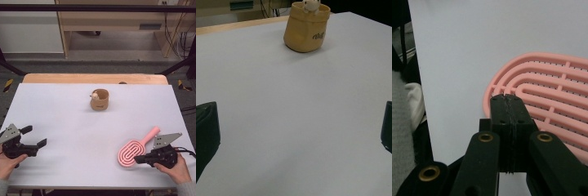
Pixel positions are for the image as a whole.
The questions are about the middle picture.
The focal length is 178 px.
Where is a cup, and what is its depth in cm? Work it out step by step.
Location: (306, 27)
Edges: (287, 20), (325, 30)
Apparent size = sqrt((325 - 287)^2 + (30 - 20)^2) = 39 px
Real size: about 7.5 cm
Distance from the camera = focal length * real size / apparent size = 178 * 7.5 / 39 = 34.2 cm
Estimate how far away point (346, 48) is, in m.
0.393
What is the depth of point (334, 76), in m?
0.298
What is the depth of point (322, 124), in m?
0.212
